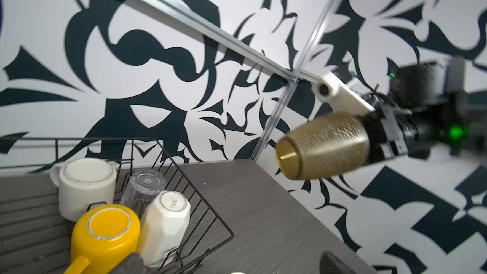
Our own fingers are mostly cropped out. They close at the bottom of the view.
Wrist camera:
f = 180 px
How far should you strafe to line up with the dish rack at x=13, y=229? I need it in cm. Roughly is fine. Digits only. Use signs: + is left.

35

Am I closer to the yellow mug at x=105, y=235 or to the white mug at x=83, y=178?

yellow mug

Determine the axial distance between the fingertips and the dish rack. I need it in cm. Roughly is fine. Digits only.

16

